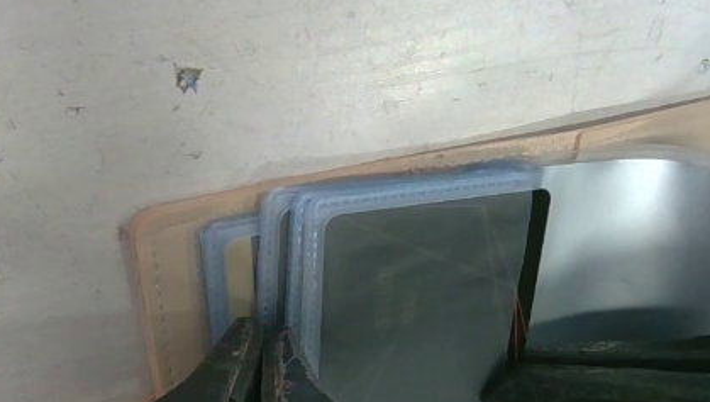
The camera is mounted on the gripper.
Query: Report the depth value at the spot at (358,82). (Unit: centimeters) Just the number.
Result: 14.7
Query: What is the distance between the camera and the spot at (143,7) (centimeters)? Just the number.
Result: 12.2
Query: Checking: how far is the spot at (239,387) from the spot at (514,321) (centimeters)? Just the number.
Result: 9.4
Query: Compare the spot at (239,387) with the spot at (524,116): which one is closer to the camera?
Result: spot at (239,387)
